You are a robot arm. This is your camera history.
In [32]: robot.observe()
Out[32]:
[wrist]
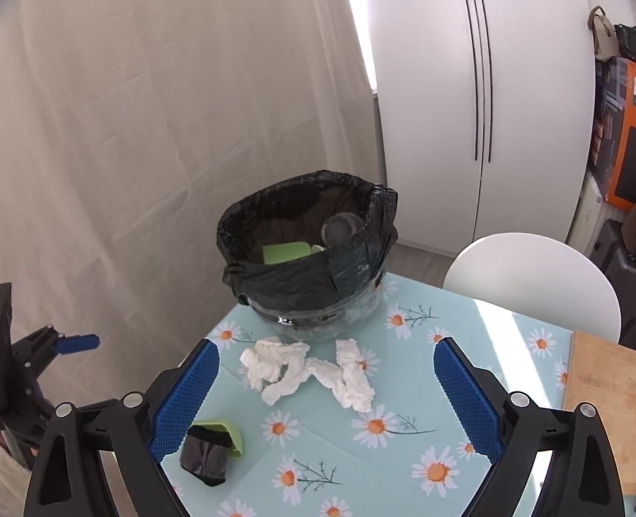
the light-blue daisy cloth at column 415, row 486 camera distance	0.24 m
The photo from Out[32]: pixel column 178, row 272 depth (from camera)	0.63 m
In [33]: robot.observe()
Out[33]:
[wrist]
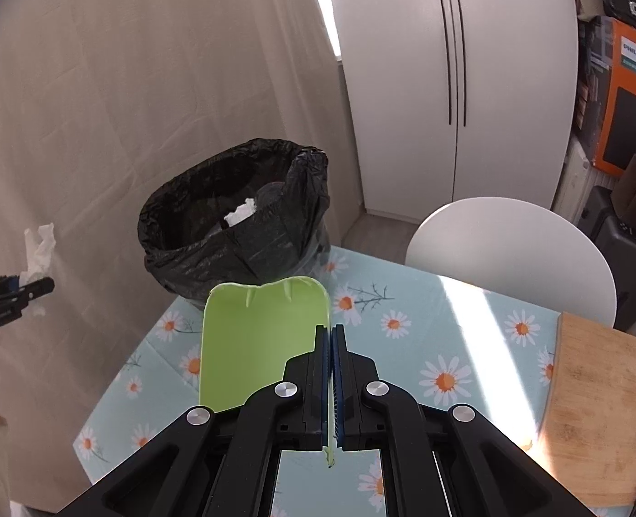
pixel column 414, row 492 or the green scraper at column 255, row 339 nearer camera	pixel column 414, row 492
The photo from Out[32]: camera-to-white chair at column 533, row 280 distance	0.40 m
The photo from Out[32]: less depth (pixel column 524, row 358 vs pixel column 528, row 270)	pixel column 524, row 358
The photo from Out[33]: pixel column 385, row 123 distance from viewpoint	1.15 m
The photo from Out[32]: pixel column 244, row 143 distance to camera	0.68 m
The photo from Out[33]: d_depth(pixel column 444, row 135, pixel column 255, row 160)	0.62 m
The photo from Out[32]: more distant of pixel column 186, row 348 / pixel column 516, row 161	pixel column 516, row 161
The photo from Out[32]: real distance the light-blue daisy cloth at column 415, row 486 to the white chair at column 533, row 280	0.40 m
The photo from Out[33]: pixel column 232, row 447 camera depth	0.05 m
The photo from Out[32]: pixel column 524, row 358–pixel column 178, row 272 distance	0.73 m
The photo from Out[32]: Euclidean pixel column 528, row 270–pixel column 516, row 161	0.82 m
